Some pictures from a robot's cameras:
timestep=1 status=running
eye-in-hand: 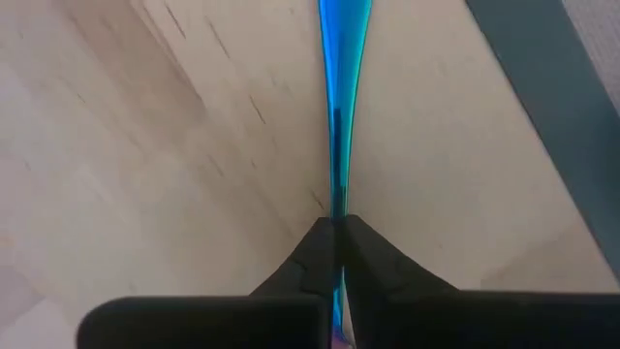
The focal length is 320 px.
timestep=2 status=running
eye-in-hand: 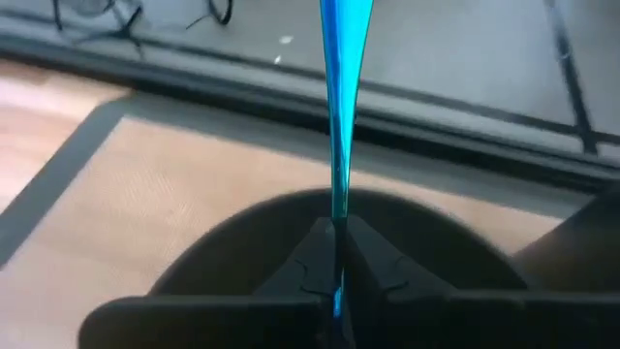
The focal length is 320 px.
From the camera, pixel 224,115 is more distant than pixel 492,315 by 21 centimeters.
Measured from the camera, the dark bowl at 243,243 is 12 centimeters away.
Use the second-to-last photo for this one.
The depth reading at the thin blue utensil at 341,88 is 10 centimeters.
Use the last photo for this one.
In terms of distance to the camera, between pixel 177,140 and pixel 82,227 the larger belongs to pixel 177,140.
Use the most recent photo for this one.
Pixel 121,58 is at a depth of 27 centimeters.
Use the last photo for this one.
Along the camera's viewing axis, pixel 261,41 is 157 centimeters out.
